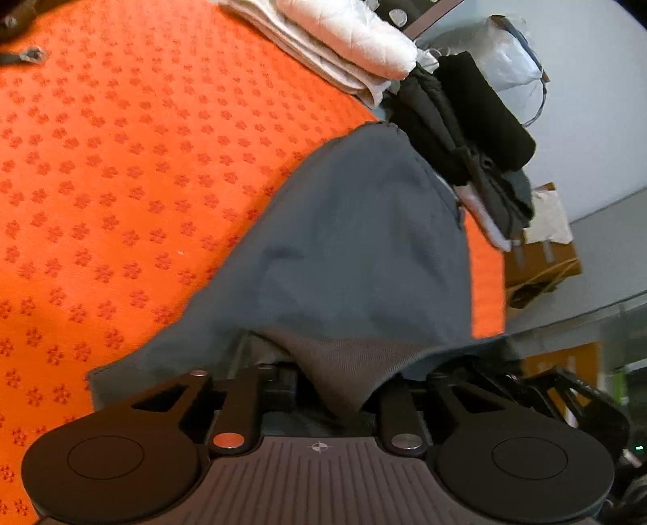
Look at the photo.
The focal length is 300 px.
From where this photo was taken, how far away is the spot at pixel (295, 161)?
The spot at pixel (295, 161) sits 26.1 cm from the camera.

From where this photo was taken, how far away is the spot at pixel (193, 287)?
The spot at pixel (193, 287) sits 17.7 cm from the camera.

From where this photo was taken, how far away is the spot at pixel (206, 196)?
The spot at pixel (206, 196) sits 20.0 cm from the camera.

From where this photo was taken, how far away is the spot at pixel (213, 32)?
The spot at pixel (213, 32) sits 25.8 cm from the camera.

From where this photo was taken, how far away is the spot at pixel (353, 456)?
The spot at pixel (353, 456) sits 5.4 cm from the camera.

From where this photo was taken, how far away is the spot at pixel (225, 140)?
The spot at pixel (225, 140) sits 22.4 cm from the camera.

